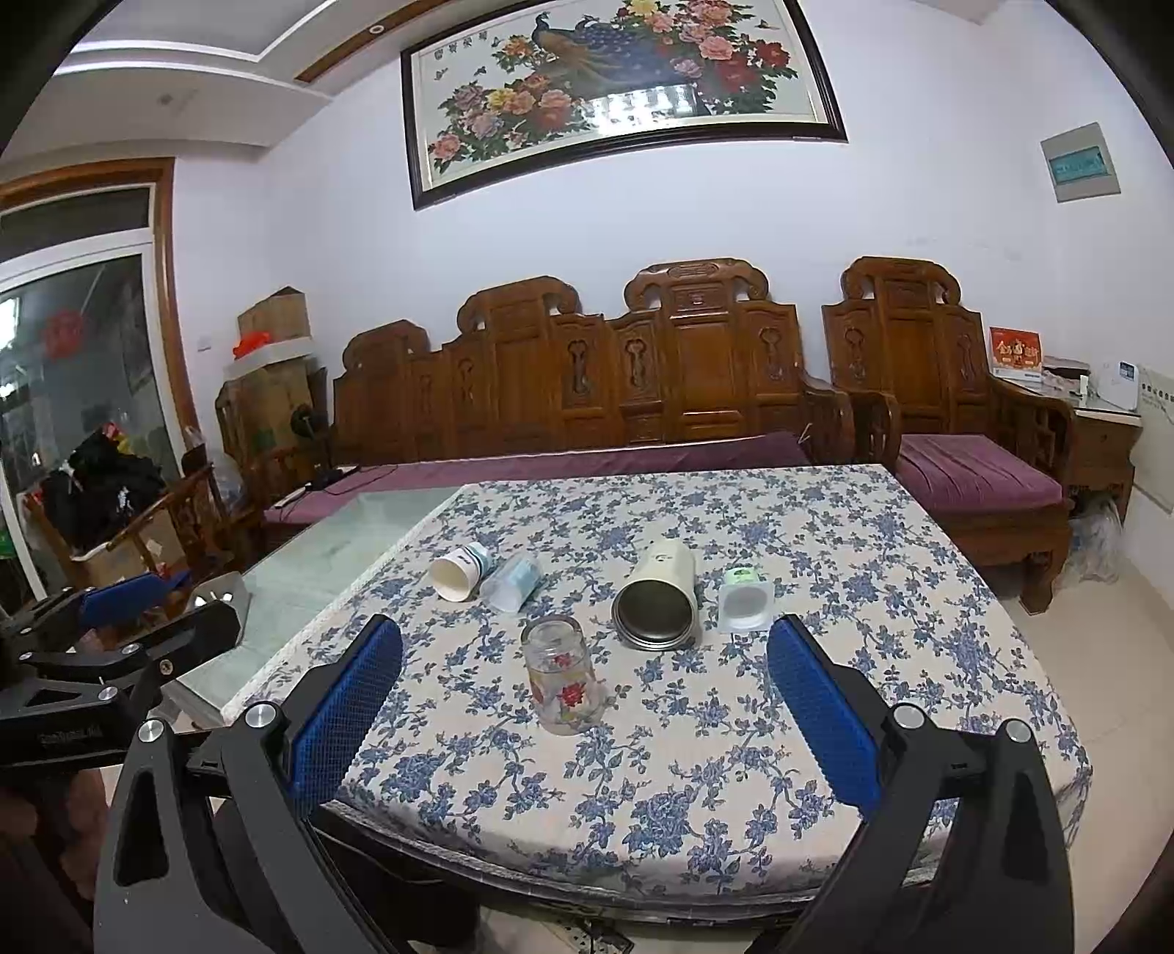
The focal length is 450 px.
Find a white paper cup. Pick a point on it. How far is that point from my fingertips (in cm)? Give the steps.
Where the fingertips would meet: pixel (588, 619), depth ≈ 12.9 cm
White paper cup: pixel (462, 568), depth ≈ 61.0 cm
Forward = object depth - fingertip depth = 61.0 - 12.9 = 48.1 cm
Right of the fingertips ≈ -17.1 cm
Down from the fingertips ≈ 6.7 cm
Straight-line distance = sqrt(forward^2 + right^2 + down^2) = sqrt(48.1^2 + (-17.1)^2 + 6.7^2) = 51.5 cm
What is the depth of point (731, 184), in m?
1.303
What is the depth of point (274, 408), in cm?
174.6
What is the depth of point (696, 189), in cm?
134.5
